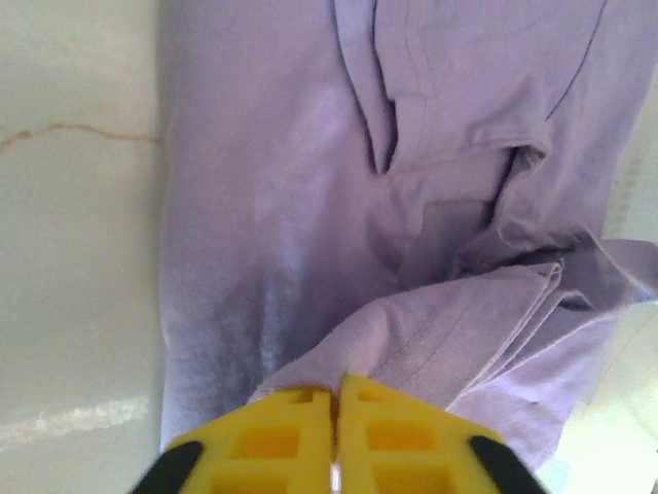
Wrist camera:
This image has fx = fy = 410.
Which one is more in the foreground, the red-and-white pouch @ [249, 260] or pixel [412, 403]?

no red-and-white pouch in this image

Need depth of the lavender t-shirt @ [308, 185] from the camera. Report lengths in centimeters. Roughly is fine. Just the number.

14

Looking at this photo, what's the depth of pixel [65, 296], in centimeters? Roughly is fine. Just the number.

11

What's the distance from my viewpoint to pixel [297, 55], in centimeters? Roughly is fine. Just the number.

13

